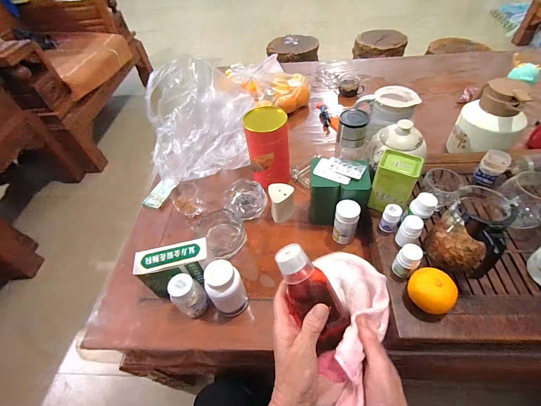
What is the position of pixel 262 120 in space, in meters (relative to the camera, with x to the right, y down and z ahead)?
(-0.016, -0.195, 0.660)

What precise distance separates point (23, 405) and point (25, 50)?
1388 millimetres

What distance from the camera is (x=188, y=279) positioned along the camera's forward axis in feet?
1.72

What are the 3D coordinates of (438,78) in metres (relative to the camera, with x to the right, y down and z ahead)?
(0.809, -0.600, 1.316)

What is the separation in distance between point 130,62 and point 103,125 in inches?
18.90

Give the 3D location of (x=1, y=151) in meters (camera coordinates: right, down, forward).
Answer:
(-1.074, -0.208, 1.174)

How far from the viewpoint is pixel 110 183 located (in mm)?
1417

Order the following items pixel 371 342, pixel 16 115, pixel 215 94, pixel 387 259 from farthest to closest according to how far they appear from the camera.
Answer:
1. pixel 16 115
2. pixel 215 94
3. pixel 387 259
4. pixel 371 342

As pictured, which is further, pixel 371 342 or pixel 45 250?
pixel 45 250

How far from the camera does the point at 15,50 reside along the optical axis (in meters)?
1.22

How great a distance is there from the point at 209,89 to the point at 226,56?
174.5 centimetres

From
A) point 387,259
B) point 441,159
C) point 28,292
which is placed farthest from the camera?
point 28,292

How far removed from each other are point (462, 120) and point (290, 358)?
2.445 feet

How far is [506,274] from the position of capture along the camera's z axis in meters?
0.49

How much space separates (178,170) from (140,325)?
15.20 inches

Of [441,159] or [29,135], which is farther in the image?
[29,135]

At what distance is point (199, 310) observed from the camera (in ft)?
1.83

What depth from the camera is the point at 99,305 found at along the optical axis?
2.036ft

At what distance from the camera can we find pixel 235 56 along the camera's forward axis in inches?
88.17

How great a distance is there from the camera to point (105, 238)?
1238mm

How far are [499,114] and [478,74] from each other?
772 millimetres

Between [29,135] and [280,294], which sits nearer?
[280,294]

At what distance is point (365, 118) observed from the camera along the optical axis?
570 mm
